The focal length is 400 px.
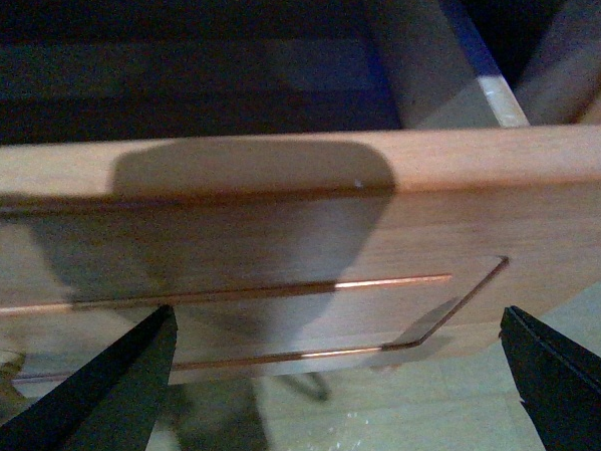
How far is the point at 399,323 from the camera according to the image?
13.3 centimetres

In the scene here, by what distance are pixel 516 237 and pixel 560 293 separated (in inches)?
2.18

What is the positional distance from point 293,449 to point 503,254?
381 millimetres

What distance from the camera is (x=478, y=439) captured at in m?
0.415

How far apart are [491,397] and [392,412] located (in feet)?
0.374

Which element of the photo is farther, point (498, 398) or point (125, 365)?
point (498, 398)

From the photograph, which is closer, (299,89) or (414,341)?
(414,341)

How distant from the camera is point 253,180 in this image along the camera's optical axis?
6.5 cm

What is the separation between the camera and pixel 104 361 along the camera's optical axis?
7.6 centimetres

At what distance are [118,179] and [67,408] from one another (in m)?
0.039

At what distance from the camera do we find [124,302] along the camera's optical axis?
0.096m

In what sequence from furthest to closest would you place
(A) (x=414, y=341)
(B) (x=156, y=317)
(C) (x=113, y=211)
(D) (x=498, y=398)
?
(D) (x=498, y=398) → (A) (x=414, y=341) → (B) (x=156, y=317) → (C) (x=113, y=211)

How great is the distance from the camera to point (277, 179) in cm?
6.6

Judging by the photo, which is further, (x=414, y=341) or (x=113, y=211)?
(x=414, y=341)

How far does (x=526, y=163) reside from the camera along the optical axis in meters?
0.071

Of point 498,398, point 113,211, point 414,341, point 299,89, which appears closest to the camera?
point 113,211

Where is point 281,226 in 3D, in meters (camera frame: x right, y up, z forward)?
(-0.003, 0.000, 0.072)

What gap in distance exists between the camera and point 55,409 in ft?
0.214

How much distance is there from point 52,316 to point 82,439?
44 millimetres

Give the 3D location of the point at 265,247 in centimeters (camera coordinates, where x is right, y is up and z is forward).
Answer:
(-0.7, -0.4, 7.8)

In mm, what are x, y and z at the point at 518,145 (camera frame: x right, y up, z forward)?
(40, 15, 73)

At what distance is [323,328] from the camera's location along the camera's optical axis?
12.8 cm

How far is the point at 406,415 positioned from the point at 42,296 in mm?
421
